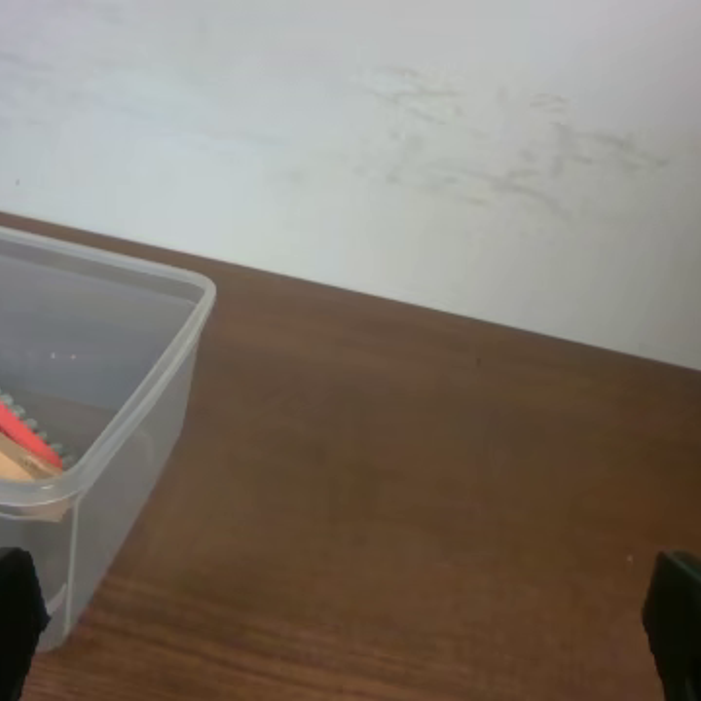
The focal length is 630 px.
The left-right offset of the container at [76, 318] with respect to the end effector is six inches to the left.
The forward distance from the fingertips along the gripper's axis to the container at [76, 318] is ten inches.
